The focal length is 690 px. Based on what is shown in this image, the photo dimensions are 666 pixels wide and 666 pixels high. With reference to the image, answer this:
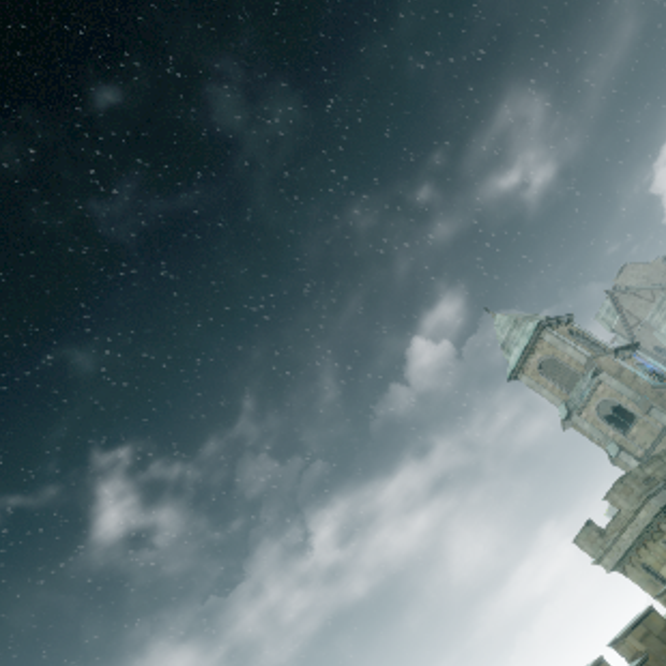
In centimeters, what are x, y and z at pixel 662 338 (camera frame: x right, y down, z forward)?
(3709, 157, 7875)

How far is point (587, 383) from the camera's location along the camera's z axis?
54.0m

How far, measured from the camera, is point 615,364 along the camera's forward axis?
52.9m

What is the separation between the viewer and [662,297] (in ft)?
264

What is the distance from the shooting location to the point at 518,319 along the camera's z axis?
59303 mm

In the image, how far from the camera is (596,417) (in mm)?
53509

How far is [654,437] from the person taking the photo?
5054cm

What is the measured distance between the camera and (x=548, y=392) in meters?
56.8

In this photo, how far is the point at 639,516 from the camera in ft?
94.0

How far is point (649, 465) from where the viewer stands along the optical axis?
31.2 m
